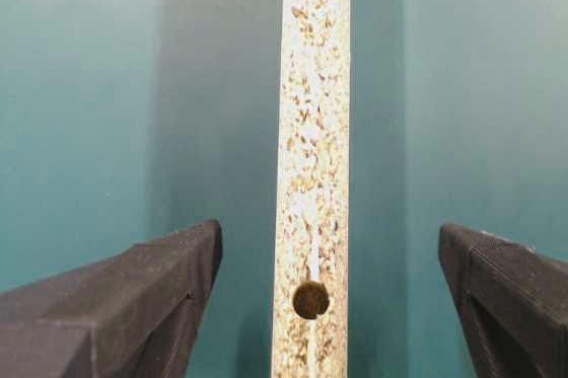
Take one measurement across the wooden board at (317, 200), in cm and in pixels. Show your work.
Physical size ≈ 1.5 cm
Edges: (277, 199), (348, 202)
Size in pixels = sqrt((348 - 277)^2 + (202 - 199)^2) = 71 px
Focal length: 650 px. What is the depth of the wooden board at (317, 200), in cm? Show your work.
Depth = focal length * physical size / size in pixels = 650 * 1.5 / 71 = 13.7 cm
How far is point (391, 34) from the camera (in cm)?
19.7
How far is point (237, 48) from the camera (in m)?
0.194
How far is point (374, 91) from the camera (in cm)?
19.4
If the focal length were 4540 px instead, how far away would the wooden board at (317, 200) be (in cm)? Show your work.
Depth = focal length * physical size / size in pixels = 4540 * 1.5 / 71 = 95.9 cm
